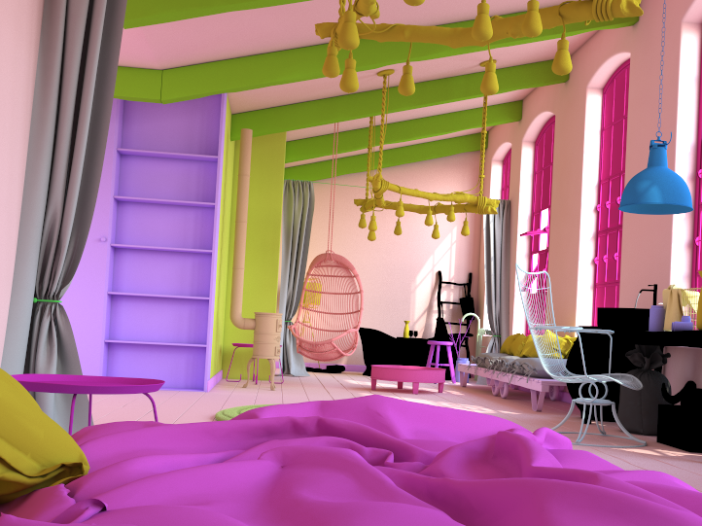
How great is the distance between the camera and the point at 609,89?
9.64 metres

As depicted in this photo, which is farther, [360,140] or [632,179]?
[360,140]

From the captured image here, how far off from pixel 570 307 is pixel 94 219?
522cm

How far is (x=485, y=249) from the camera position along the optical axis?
12548 mm

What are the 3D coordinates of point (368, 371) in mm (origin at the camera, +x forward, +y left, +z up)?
(13057, -260, -1657)

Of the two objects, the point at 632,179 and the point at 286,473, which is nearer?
the point at 286,473

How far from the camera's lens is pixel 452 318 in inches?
565

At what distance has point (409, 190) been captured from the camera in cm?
949

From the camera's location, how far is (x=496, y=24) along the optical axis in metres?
4.72

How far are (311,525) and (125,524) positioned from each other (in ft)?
1.03

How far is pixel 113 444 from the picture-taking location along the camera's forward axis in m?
1.99

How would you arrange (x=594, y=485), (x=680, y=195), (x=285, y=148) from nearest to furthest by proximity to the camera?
(x=594, y=485), (x=680, y=195), (x=285, y=148)

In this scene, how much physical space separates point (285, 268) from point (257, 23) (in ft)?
17.6

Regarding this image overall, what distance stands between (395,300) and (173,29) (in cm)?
796

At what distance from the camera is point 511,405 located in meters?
8.72

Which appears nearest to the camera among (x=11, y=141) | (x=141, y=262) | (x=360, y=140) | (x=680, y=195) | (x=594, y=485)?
(x=594, y=485)

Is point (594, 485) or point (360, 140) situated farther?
point (360, 140)

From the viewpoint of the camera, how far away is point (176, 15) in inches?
236

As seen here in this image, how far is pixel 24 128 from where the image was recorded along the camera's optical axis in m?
3.98

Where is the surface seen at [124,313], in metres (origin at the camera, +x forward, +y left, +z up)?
(8.78, 2.26, -0.51)

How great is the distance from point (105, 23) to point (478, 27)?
1788 millimetres

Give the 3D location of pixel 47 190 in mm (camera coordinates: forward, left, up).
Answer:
(4065, 1390, 331)

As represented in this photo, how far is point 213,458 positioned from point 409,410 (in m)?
0.78
